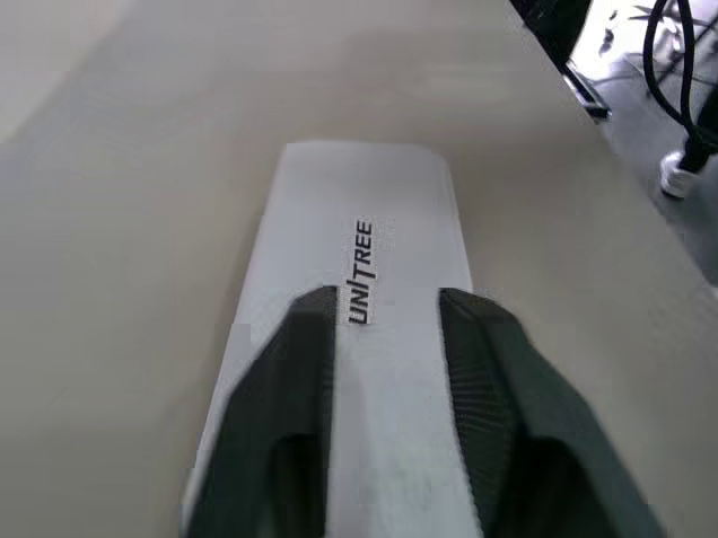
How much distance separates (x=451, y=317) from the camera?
0.092m

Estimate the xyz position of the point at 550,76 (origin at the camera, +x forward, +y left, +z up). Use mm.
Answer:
(352, -152, 154)

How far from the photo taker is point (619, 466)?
6.1cm

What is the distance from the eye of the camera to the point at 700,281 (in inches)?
8.57

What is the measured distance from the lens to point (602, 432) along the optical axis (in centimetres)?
6.3

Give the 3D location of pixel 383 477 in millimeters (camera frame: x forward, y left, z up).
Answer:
(104, -6, -49)

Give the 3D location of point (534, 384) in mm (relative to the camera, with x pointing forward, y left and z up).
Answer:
(65, -26, -17)

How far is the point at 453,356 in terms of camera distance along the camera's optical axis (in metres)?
0.090

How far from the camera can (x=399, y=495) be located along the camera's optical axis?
0.334 ft

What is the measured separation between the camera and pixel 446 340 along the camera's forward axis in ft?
0.316

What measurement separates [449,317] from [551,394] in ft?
0.103

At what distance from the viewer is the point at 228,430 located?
0.063 meters

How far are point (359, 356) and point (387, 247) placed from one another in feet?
0.160

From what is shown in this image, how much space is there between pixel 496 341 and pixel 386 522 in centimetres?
5.4

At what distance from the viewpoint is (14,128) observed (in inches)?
10.27

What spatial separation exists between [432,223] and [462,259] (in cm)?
2.0
